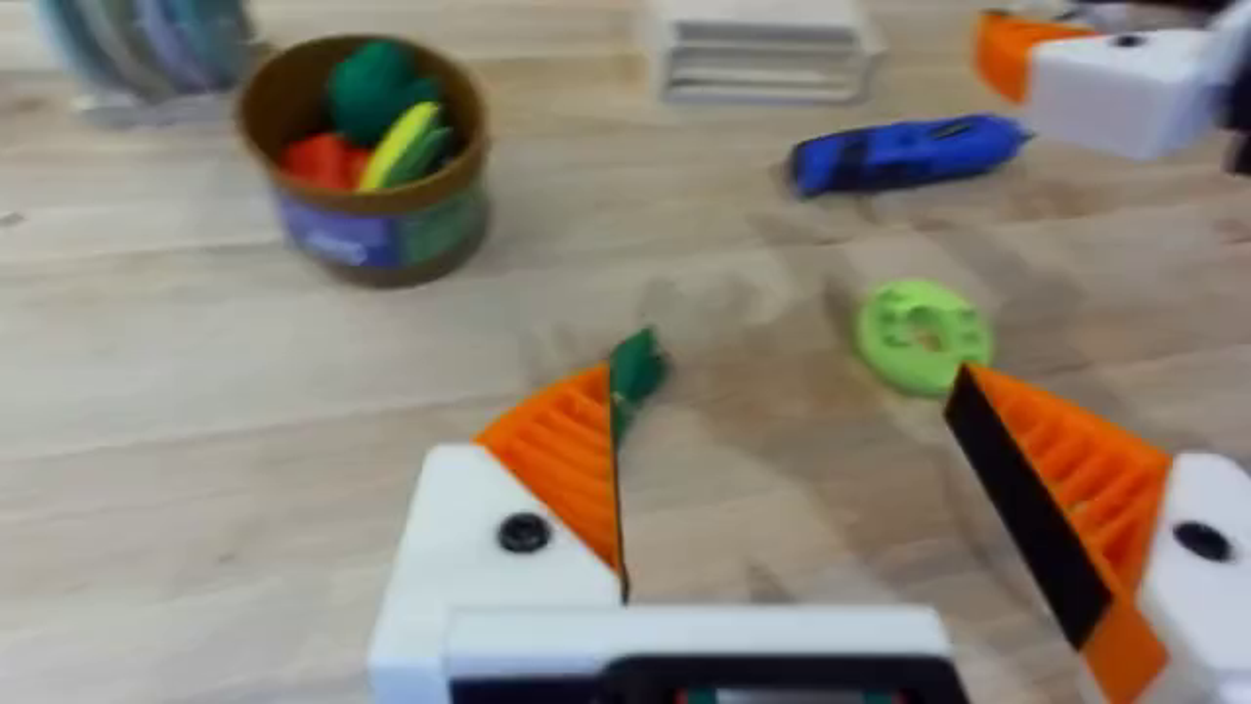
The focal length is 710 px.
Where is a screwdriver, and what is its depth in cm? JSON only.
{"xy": [909, 151], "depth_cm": 55.0}
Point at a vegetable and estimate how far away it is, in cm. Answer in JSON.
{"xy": [634, 368], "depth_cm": 42.9}
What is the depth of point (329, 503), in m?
0.390
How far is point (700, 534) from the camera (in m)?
0.409
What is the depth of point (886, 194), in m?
0.574
